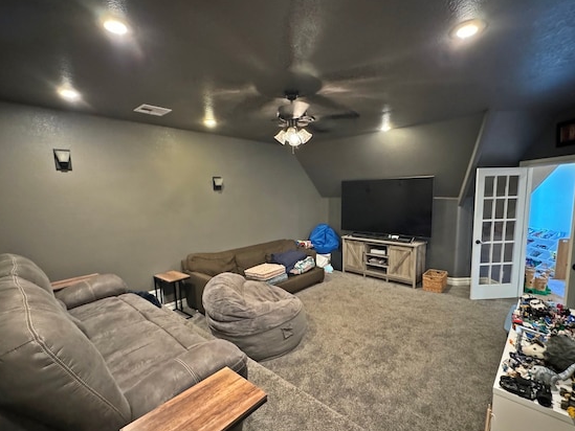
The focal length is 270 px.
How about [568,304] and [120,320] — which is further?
[568,304]

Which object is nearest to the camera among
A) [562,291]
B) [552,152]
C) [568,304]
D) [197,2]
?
[197,2]

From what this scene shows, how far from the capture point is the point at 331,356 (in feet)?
8.53

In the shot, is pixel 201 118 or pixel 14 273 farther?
pixel 201 118

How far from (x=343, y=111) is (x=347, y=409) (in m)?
2.86

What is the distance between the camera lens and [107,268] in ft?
10.9

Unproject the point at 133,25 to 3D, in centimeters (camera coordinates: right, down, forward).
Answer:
(-82, -102, 154)

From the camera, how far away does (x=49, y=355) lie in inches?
39.0

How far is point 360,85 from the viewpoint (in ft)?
7.65

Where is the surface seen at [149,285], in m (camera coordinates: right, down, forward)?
(-1.83, 0.94, 3.65)

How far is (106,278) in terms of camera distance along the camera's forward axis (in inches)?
114

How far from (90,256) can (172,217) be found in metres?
1.04

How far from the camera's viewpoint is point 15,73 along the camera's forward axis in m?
2.14

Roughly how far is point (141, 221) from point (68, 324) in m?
2.56

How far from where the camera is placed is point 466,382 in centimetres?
217

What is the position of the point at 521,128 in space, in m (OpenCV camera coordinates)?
(2.91, -1.08, 3.28)

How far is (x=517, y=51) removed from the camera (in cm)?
179

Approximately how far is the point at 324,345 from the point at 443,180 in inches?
128

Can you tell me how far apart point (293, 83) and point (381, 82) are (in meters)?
0.73

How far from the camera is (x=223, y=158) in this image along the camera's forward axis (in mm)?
4366

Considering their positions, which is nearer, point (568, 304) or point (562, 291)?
point (568, 304)

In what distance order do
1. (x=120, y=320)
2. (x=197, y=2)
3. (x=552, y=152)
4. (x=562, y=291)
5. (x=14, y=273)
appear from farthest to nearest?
(x=562, y=291) > (x=552, y=152) > (x=120, y=320) > (x=14, y=273) > (x=197, y=2)

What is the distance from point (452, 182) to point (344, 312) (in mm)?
2706
